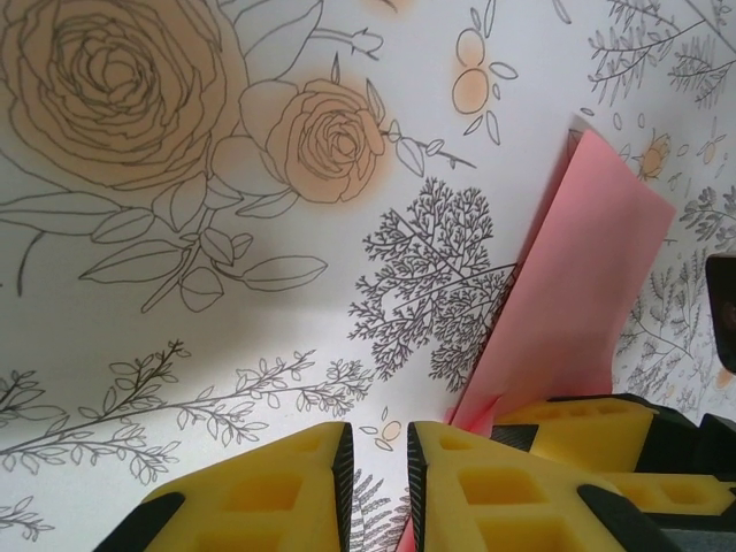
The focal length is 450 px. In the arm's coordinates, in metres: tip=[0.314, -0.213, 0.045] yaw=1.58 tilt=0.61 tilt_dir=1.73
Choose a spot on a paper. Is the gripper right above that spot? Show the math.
Paper: pixel (575, 265)
Spot straight below the gripper: (313, 374)
Gap right in the image: about 0.109 m
Gap up in the image: about 0.009 m
Image right, in the arm's axes = (cos(yaw), sin(yaw)) = (cos(1.58), sin(1.58)) = (-0.009, 1.000)
Image up, in the arm's axes = (-sin(yaw), cos(yaw)) = (-1.000, -0.009)
Move = gap right * image right + gap up * image up = 0.109 * (-0.009, 1.000) + 0.009 * (-1.000, -0.009) = (-0.010, 0.109) m
Goal = tip + move = (0.314, -0.213) + (-0.010, 0.109) = (0.304, -0.104) m
Distance to move = sqrt((-0.010)^2 + 0.109^2) = 0.109 m
Lined up (within 0.02 m)? 0.109 >= 0.02, so no
